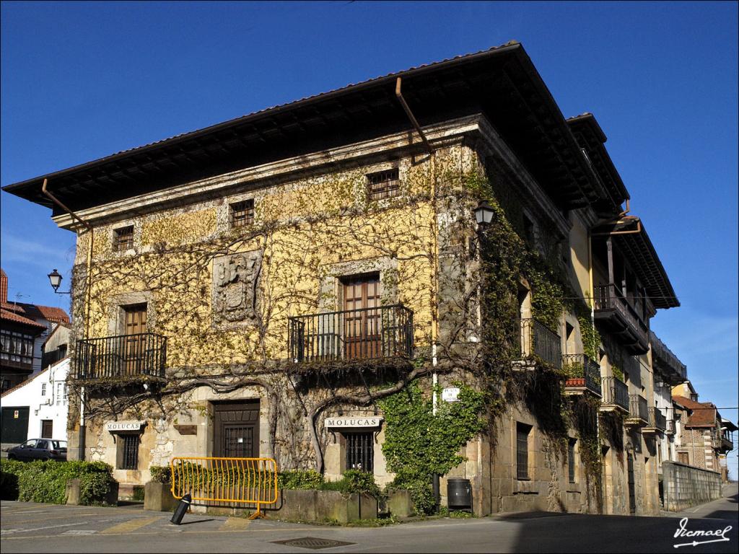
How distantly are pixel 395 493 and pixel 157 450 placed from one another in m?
7.14

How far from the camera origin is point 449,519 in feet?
46.5

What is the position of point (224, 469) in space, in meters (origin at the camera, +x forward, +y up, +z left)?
(14.66, -3.67, 2.75)

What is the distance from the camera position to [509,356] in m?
16.5

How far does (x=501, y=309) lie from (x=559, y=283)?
534 cm

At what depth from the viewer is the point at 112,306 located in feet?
67.5

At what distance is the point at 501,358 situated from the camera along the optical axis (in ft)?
53.1

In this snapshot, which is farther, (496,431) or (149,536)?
(496,431)

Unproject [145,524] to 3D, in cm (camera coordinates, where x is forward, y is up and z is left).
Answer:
(1220, -392, 354)

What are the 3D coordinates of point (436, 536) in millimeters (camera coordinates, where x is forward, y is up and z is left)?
(11250, -3783, -973)

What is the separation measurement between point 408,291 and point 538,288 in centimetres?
447

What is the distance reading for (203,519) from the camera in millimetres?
13430

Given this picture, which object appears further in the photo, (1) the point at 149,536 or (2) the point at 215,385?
(2) the point at 215,385

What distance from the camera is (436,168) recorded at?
16.6 m

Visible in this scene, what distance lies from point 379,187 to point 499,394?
529 cm

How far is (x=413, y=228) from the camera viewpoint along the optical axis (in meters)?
16.5

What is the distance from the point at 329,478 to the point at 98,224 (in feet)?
33.4

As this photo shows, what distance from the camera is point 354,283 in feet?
56.9

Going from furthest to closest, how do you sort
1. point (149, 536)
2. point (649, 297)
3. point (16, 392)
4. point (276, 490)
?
point (16, 392) → point (649, 297) → point (276, 490) → point (149, 536)

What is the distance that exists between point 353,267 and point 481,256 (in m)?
2.87

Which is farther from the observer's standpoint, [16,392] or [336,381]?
[16,392]

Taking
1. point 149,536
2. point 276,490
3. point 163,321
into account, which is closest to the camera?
point 149,536

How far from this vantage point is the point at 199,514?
1454cm
